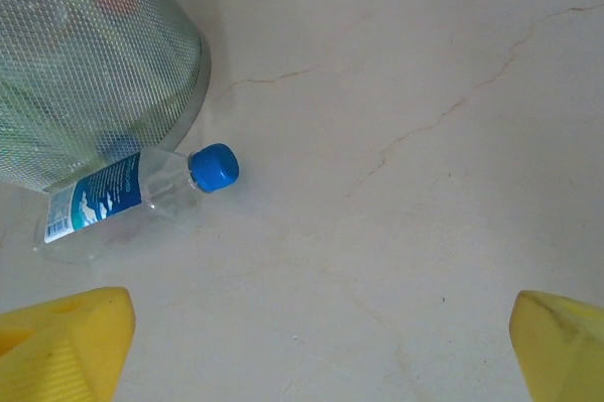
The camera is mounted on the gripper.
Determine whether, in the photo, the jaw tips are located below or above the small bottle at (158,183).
Below.
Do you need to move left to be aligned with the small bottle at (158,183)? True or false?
True.
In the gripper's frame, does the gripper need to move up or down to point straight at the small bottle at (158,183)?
Down.
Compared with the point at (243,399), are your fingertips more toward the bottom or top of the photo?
Top.
